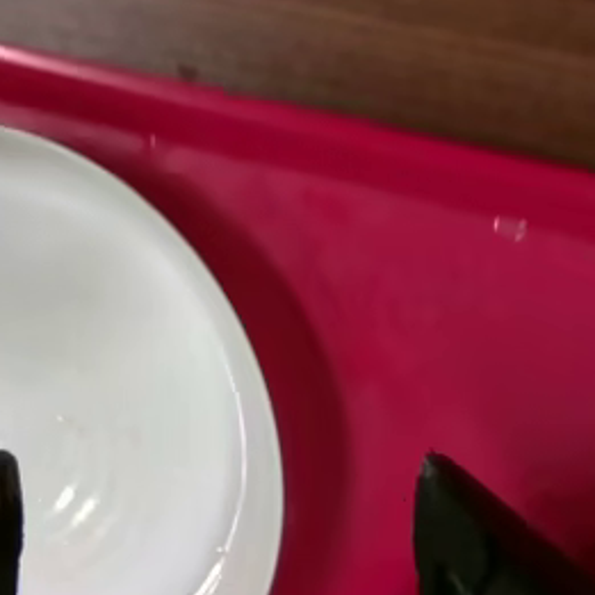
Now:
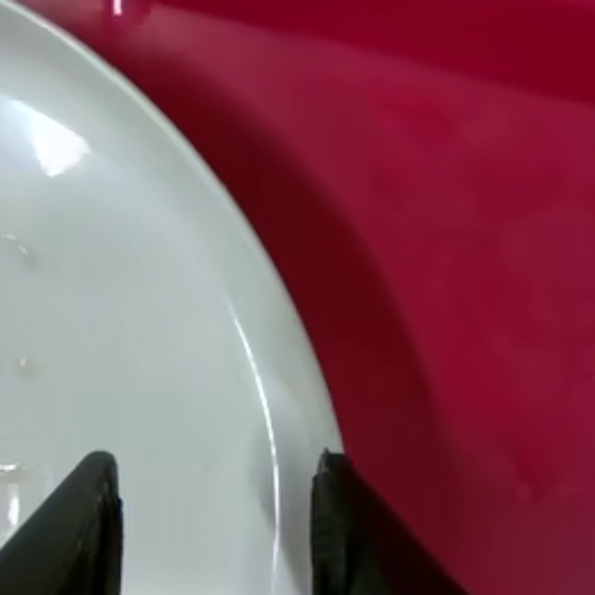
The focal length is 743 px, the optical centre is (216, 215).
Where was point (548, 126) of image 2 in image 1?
[405, 214]
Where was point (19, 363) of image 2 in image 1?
[101, 363]
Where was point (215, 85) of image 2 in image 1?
[213, 192]
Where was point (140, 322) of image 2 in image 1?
[174, 335]
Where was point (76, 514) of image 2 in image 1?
on the gripper
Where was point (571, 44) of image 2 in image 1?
[407, 174]
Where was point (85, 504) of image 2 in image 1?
on the gripper
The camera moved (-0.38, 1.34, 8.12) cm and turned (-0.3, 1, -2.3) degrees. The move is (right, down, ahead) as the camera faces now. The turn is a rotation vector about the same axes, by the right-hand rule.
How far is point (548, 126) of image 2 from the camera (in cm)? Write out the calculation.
Same point in image 1: (405, 214)
Lens distortion: small
Corrected for the turn = (405, 214) rotated by (0.3, -1, 2.3) degrees = (391, 217)
Disparity in x = 391 - 548 = -157 px
Pixels from centre = 391 - 216 = 175 px
Depth = (focal length × move right - pixels from centre × move ahead) / disparity = (743 × (-0.38) - 175 × 8.12) / (-157) = (-282.34 - 1421) / (-157) = -1703.34 / (-157) = 10.8 cm
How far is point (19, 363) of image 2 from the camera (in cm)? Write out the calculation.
Same point in image 1: (101, 363)
Lens distortion: small
Corrected for the turn = (101, 363) rotated by (0.3, -1, 2.3) degrees = (82, 354)
Disparity in x = 82 - 19 = 63 px
Pixels from centre = 82 - 216 = -134 px
Depth = (focal length × move right - pixels from centre × move ahead) / disparity = (743 × (-0.38) - (-134) × 8.12) / 63 = (-282.34 - (-1088.08)) / 63 = 805.74 / 63 = 12.8 cm
